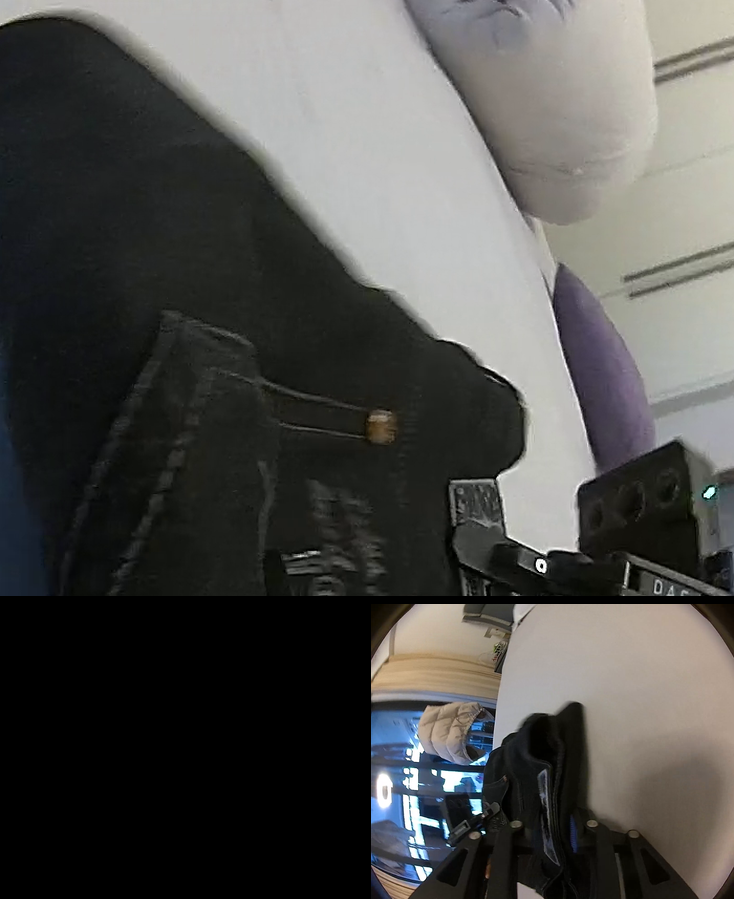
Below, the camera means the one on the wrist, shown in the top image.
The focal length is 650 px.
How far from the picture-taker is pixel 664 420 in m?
2.778

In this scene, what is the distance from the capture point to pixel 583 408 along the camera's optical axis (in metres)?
1.122

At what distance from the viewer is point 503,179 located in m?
1.151

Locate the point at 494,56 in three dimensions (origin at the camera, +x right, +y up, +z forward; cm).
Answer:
(21.3, 37.1, 95.2)

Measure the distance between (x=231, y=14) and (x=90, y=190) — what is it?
11.54 inches

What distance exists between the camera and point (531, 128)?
1.060 meters

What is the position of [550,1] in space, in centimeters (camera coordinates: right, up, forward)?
(31.1, 46.4, 92.4)

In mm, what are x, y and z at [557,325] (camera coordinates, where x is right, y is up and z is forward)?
(357, -40, 1181)

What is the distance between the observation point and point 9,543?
0.131 meters

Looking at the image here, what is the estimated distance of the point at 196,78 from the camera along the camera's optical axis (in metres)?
0.305

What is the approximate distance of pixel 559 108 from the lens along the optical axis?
1023 millimetres

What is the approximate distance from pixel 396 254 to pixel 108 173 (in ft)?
1.109

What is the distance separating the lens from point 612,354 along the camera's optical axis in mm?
1152

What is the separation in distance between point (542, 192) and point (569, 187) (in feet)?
0.179

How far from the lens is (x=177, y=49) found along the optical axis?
0.301 meters
